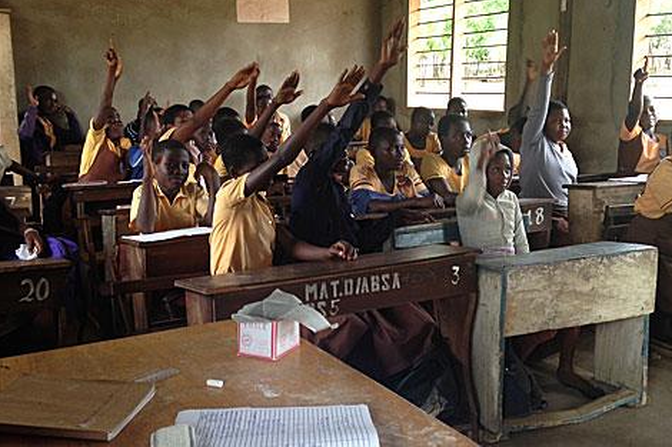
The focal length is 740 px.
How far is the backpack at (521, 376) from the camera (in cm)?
331.6
